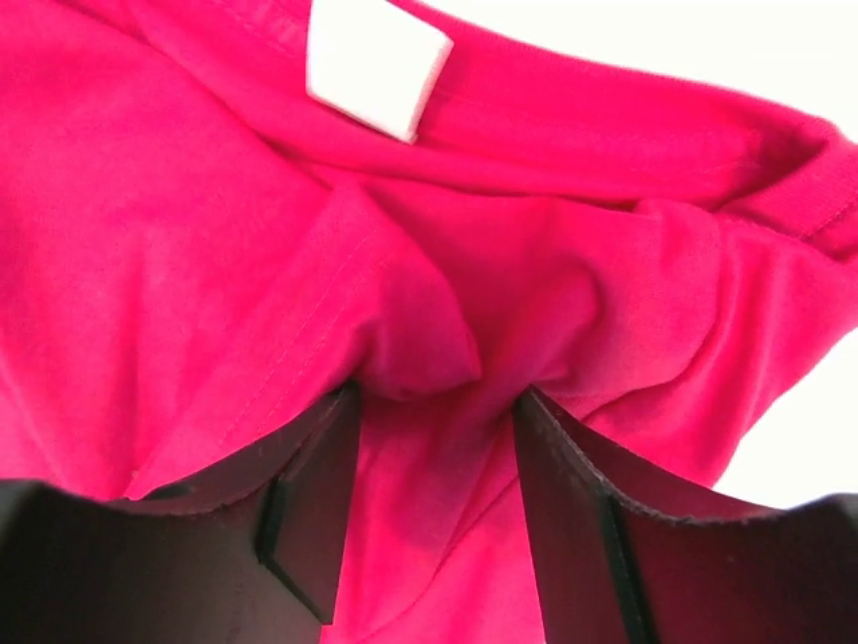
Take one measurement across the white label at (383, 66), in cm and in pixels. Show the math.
Physical span ~ 3.1 cm
Endpoints: (309, 37), (432, 86)
Span in pixels = sqrt((432 - 309)**2 + (86 - 37)**2) = 132 px
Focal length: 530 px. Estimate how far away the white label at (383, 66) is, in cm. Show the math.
Depth = focal length * physical span / span in pixels = 530 * 3.1 / 132 = 12.4 cm
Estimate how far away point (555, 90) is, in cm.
12.6
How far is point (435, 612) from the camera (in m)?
0.17
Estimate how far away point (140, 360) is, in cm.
14.9
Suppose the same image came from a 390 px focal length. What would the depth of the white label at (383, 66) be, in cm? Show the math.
Depth = focal length * physical span / span in pixels = 390 * 3.1 / 132 = 9.2 cm
